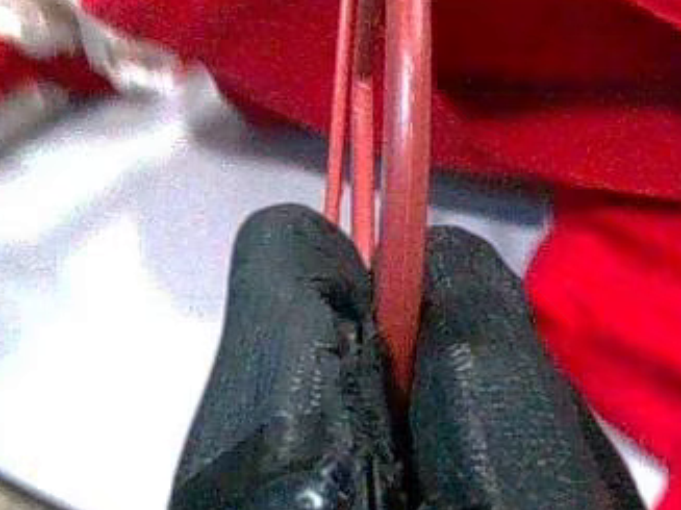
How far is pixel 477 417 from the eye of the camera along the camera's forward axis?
0.208 ft

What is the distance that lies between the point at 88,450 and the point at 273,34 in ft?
0.549

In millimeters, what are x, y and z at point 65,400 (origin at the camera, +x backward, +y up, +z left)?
(-315, -54, 102)

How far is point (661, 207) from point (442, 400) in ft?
0.823

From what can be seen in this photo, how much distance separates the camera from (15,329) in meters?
0.360

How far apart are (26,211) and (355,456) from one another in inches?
16.91

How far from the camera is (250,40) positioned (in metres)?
0.332

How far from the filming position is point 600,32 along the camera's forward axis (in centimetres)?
28.4

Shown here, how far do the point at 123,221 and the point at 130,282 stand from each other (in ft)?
0.186

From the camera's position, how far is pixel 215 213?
402 millimetres

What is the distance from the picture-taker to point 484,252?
3.30 inches

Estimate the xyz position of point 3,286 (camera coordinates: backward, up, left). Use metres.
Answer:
(-0.394, -0.015, 0.159)

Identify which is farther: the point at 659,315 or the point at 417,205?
the point at 659,315

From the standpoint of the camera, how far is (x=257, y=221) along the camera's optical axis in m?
0.084

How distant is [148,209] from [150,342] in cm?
10.9

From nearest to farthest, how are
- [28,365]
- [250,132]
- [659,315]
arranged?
[659,315], [28,365], [250,132]

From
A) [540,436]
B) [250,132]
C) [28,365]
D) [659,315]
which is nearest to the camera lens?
[540,436]

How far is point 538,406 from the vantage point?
6.5cm

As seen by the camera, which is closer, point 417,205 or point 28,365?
point 417,205

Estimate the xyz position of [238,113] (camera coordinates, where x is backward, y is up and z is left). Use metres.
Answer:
(-0.466, 0.078, 0.058)

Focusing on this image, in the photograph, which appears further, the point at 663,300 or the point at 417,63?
the point at 663,300

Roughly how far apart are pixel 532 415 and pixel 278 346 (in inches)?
0.77

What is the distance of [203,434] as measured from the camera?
2.53 inches
